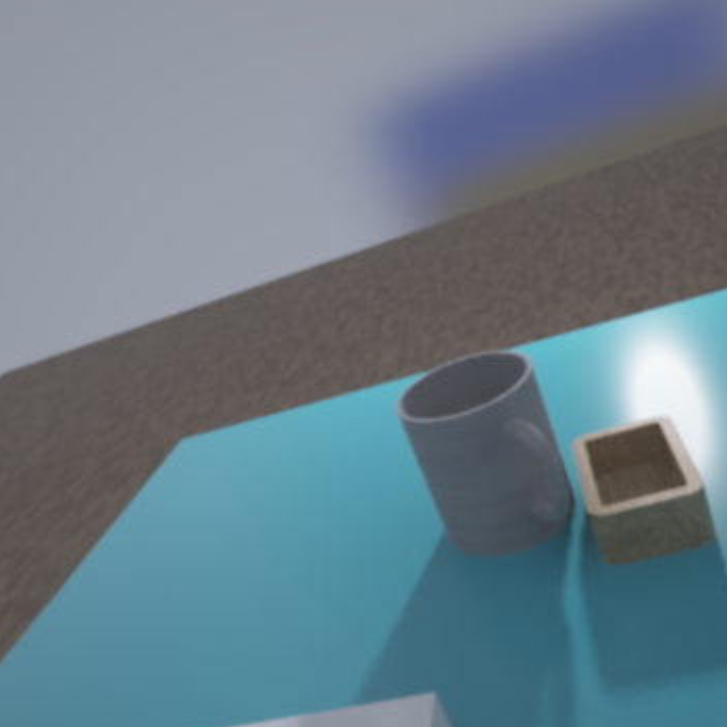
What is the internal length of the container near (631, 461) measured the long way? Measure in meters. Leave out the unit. 0.079
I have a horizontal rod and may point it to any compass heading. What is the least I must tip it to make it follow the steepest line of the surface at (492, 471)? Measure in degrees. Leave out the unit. 90
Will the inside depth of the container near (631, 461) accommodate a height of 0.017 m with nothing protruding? Yes.
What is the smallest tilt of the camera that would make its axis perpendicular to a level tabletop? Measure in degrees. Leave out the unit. 72
